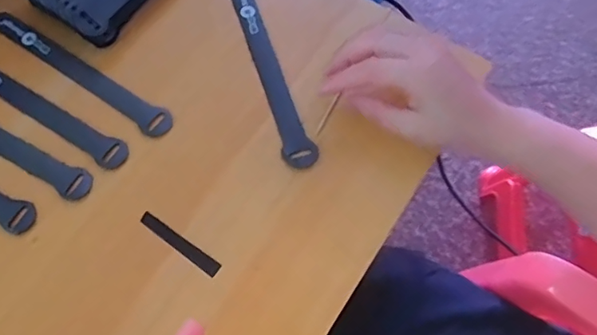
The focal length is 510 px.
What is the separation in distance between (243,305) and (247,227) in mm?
58

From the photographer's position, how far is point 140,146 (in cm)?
40.7

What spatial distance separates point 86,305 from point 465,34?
42.92 inches

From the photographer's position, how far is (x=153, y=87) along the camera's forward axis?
43.0cm

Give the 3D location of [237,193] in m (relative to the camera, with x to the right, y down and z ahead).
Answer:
(-0.049, 0.020, 0.402)

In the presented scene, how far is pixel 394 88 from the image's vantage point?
0.383 meters

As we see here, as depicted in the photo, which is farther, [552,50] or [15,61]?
[552,50]

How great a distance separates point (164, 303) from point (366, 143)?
192 mm

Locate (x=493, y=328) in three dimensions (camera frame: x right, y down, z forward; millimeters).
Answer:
(155, 130, 440)

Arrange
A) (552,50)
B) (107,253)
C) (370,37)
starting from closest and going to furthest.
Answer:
(107,253) < (370,37) < (552,50)

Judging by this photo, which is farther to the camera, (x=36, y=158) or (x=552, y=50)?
(x=552, y=50)

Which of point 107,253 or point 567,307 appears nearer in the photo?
point 107,253

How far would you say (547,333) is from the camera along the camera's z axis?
0.460 meters

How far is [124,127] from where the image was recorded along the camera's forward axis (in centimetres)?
41.0

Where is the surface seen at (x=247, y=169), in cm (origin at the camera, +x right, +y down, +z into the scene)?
(-4.3, 0.1, 40.9)

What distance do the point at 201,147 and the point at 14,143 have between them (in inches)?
6.18

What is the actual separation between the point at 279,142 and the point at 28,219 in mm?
208

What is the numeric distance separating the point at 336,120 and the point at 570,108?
36.29 inches

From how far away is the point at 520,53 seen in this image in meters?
1.180

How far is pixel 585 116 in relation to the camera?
1.160 metres

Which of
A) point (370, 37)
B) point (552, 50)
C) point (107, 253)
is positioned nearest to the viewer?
point (107, 253)

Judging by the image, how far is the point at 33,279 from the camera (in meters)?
0.355

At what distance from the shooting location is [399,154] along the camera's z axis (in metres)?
0.398
